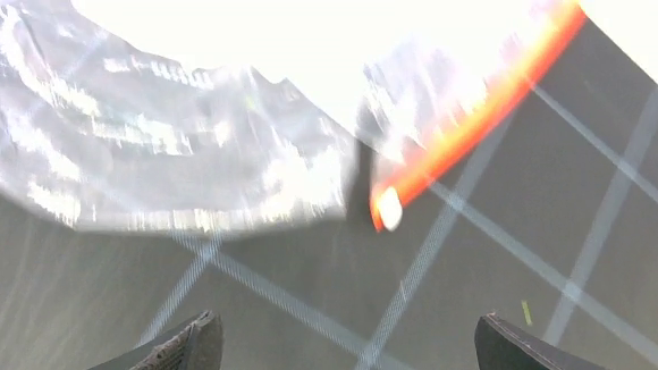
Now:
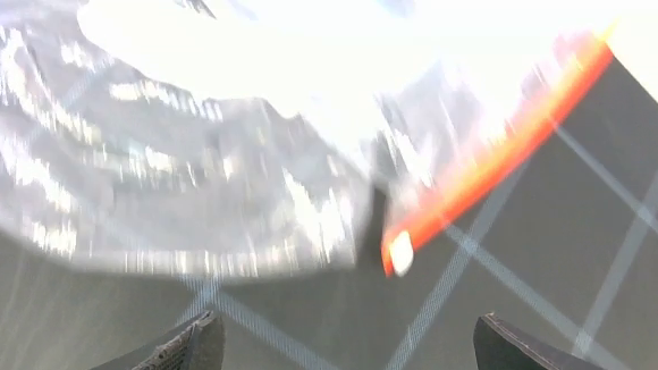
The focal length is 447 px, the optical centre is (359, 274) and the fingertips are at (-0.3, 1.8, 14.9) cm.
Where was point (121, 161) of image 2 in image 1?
[119, 130]
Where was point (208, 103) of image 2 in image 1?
[197, 73]
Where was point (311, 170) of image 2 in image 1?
[299, 131]
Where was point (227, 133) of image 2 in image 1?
[217, 100]
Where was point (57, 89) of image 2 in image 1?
[54, 62]
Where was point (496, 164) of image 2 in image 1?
[477, 122]
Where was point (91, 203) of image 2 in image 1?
[92, 170]
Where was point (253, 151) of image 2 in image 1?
[243, 116]
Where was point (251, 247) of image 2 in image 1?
[246, 206]
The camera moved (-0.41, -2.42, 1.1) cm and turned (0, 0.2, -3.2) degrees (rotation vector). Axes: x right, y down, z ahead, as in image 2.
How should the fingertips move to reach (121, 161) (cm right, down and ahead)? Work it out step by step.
In image 1: (119, 130)
Lens distortion: small
Corrected for the turn = (119, 130) rotated by (0, -0.2, 3.2) degrees = (125, 116)
Disparity in y = 116 − 161 = -45 px
Pixels from centre = 116 − 274 = -158 px
Depth = (focal length × move down − pixels from centre × move ahead) ÷ disparity = (447 × (-2.42) − (-158) × 1.1) ÷ (-45) = (-1081.74 − (-173.8)) ÷ (-45) = -907.94 ÷ (-45) = 20.2 cm
Right of the camera = (x − centre x) × depth ÷ focal length = (121 − 359) × 20.2 ÷ 447 = -10.8 cm
Down from the camera = (y − centre y) × depth ÷ focal length = (161 − 274) × 20.2 ÷ 447 = -5.1 cm
From the fingertips = (right, down, depth) − fingertips = (-10.8, -5.1, 20.2) − (-0.3, 1.8, 14.9) = (-10.5, -6.9, 5.3) cm
Would the fingertips close on that exact spot? no
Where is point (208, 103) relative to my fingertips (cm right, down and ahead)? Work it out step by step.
In image 1: (197, 73)
Lens distortion: small
Corrected for the turn = (197, 73) rotated by (0, -0.2, 3.2) degrees = (207, 64)
Disparity in y = 64 − 103 = -39 px
Pixels from centre = 64 − 274 = -210 px
Depth = (focal length × move down − pixels from centre × move ahead) ÷ disparity = (447 × (-2.42) − (-210) × 1.1) ÷ (-39) = (-1081.74 − (-231)) ÷ (-39) = -850.74 ÷ (-39) = 21.8 cm
Right of the camera = (x − centre x) × depth ÷ focal length = (208 − 359) × 21.8 ÷ 447 = -7.4 cm
Down from the camera = (y − centre y) × depth ÷ focal length = (103 − 274) × 21.8 ÷ 447 = -8.3 cm
From the fingertips = (right, down, depth) − fingertips = (-7.4, -8.3, 21.8) − (-0.3, 1.8, 14.9) = (-7.1, -10.1, 6.9) cm
Would the fingertips close on that exact spot? no
